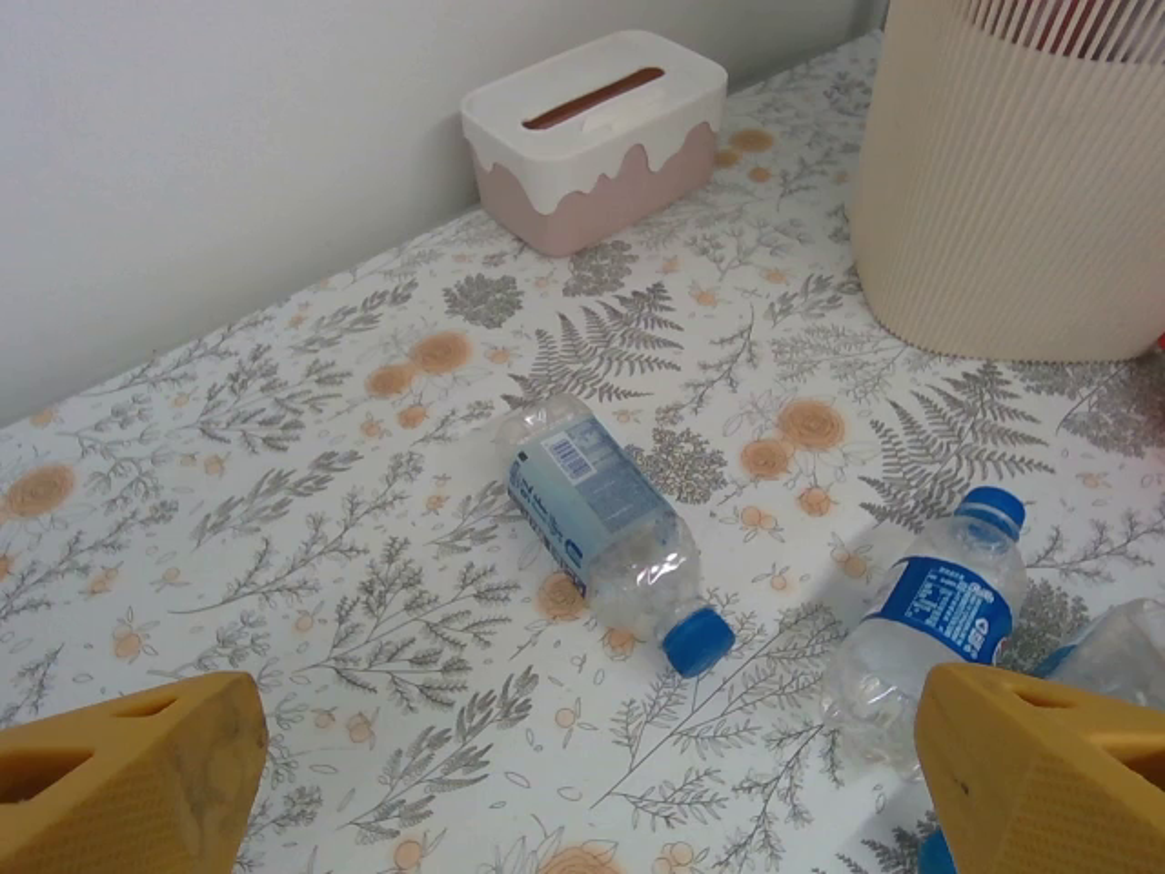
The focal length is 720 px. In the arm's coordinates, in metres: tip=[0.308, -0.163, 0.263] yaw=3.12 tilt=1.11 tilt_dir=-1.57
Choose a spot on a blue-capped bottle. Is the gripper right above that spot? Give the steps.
Blue-capped bottle: at (956, 590)
Going straight down, the gripper lands: below the image
Gap right in the image: about 0.154 m
Gap up in the image: about 0.110 m
Image right, in the arm's axes = (cos(yaw), sin(yaw)) = (cos(3.12), sin(3.12)) = (-1.000, 0.022)
Image up, in the arm's axes = (-sin(yaw), cos(yaw)) = (-0.022, -1.000)
Move = gap right * image right + gap up * image up = 0.154 * (-1.000, 0.022) + 0.110 * (-0.022, -1.000) = (-0.156, -0.107) m
New position = tip + move = (0.308, -0.163) + (-0.156, -0.107) = (0.152, -0.270) m
Distance to move = sqrt((-0.156)^2 + (-0.107)^2) = 0.189 m
Lined up (within 0.02 m)? 0.189 >= 0.02, so no
